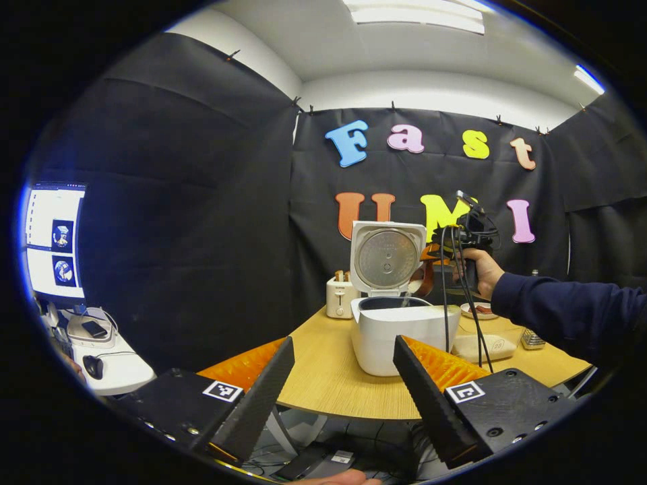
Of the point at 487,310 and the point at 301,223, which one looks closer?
the point at 487,310

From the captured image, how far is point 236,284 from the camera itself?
883 mm

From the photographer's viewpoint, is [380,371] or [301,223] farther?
[301,223]

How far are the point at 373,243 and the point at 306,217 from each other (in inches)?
24.88

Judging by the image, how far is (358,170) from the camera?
1172 millimetres

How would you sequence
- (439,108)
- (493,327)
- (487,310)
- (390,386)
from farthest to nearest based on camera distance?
(439,108) → (487,310) → (493,327) → (390,386)

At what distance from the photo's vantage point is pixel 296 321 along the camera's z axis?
1167 millimetres

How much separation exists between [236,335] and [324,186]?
999 millimetres

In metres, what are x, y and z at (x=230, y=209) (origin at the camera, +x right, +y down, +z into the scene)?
(-0.409, -0.159, 0.863)

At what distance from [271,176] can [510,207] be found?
4.536 ft

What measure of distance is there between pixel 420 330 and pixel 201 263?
0.786 m

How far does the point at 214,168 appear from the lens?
77.6cm

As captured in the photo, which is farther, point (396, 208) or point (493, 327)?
point (396, 208)

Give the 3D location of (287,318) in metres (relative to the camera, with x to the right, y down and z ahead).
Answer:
(-0.213, 0.480, 1.131)

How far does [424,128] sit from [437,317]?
1288 mm

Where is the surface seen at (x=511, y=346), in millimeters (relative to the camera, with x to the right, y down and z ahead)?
(457, 303, 317)

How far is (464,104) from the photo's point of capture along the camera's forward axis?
39.19 inches

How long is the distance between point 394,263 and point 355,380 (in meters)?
0.392

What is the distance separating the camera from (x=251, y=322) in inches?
36.38

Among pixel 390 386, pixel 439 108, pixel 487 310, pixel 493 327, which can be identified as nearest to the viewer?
pixel 390 386

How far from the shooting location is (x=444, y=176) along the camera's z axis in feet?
3.412

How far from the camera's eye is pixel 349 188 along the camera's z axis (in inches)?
46.21

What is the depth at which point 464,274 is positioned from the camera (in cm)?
31.6
